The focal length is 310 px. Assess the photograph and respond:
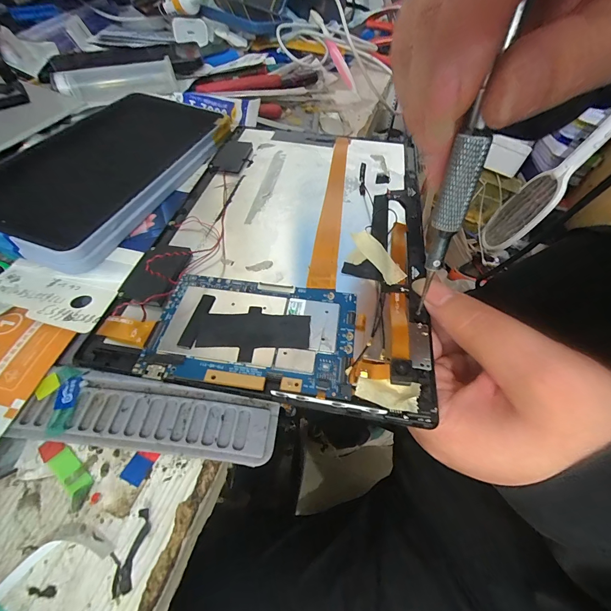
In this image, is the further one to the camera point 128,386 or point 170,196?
point 170,196

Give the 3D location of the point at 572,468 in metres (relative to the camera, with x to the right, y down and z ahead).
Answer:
(0.094, 0.058, 0.110)

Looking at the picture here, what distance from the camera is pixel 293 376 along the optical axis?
13.3 centimetres

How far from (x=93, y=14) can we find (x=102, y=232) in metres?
0.427

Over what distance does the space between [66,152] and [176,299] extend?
0.176 metres

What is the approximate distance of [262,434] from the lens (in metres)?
0.137

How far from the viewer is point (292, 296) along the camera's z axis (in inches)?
6.25

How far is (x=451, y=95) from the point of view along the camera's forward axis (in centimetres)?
8.8

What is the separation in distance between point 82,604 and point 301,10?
62.1 cm

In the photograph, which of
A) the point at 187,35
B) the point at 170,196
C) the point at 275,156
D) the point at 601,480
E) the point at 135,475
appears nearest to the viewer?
the point at 601,480

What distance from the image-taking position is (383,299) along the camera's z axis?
16.0cm

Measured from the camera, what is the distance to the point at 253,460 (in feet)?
0.431

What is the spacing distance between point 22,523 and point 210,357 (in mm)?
90

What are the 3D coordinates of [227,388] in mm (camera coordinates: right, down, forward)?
(-33, 35, 132)

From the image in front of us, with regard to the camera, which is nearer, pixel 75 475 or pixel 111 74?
pixel 75 475

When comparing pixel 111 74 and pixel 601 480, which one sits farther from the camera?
pixel 111 74

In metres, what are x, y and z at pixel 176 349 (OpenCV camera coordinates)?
(-0.057, 0.019, 0.138)

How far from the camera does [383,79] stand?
0.421 m

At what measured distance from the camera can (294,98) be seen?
1.107ft

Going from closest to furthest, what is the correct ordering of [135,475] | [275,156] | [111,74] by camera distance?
[135,475] < [275,156] < [111,74]

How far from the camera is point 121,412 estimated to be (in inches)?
5.41

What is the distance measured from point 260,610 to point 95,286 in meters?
0.369

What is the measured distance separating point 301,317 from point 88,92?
0.321 metres
